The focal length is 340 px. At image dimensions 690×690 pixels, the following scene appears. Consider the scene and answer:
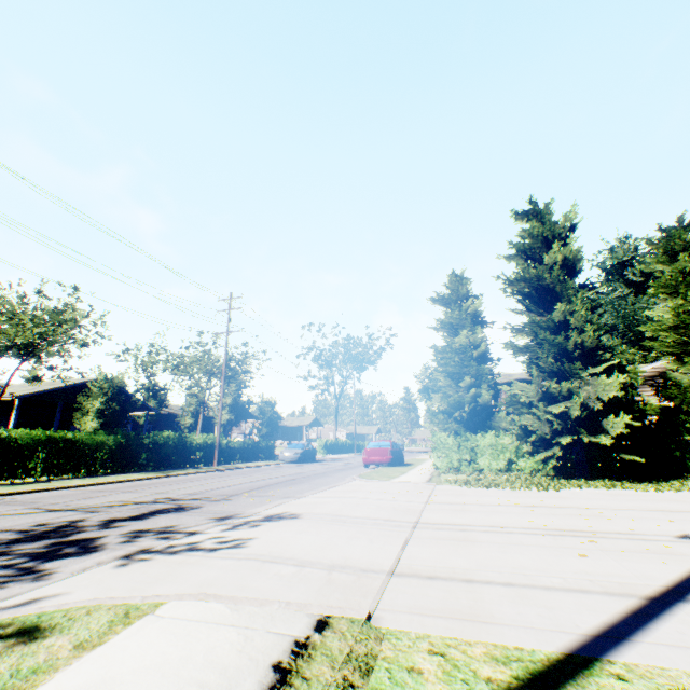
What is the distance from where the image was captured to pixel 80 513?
741 centimetres

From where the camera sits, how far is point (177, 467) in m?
21.3

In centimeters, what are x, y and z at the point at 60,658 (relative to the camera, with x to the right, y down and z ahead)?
(-180, 198, 218)

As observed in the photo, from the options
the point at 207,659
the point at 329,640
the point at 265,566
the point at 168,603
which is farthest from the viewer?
the point at 265,566

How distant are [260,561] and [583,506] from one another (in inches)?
293

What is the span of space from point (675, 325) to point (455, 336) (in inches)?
414

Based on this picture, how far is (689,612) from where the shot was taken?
9.49 ft

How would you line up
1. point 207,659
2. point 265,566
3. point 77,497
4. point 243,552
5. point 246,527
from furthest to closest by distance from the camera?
point 77,497 > point 246,527 > point 243,552 > point 265,566 > point 207,659

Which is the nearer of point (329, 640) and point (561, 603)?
point (329, 640)

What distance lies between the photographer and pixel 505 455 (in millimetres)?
16531

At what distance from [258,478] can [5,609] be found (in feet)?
41.1

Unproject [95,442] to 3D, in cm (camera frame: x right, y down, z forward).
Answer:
(-1245, 487, 1720)

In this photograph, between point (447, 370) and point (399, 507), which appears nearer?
point (399, 507)

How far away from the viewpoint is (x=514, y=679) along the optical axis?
2.10 m

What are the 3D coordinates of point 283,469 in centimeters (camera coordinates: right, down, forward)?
(-368, 739, 2047)

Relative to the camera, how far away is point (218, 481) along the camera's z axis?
13930mm

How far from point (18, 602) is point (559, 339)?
15.4 metres

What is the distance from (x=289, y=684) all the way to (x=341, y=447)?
169 ft

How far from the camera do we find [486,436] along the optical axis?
16.8 metres

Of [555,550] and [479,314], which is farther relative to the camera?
[479,314]

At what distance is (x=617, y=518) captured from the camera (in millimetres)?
6523

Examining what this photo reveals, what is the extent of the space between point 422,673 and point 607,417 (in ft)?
43.8

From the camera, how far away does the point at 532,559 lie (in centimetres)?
427
